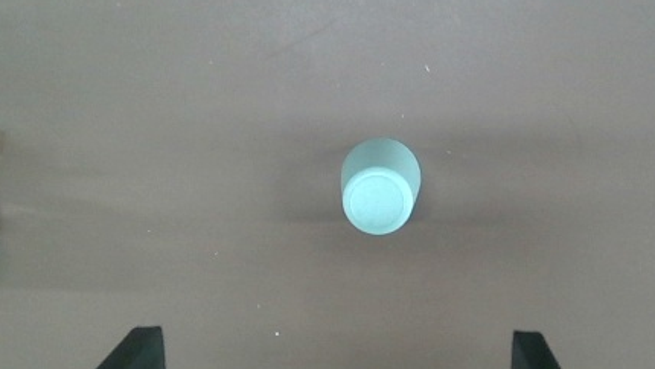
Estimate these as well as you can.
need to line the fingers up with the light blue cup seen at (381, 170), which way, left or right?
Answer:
Looks like right.
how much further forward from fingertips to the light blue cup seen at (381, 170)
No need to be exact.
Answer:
Around 31 cm to go.
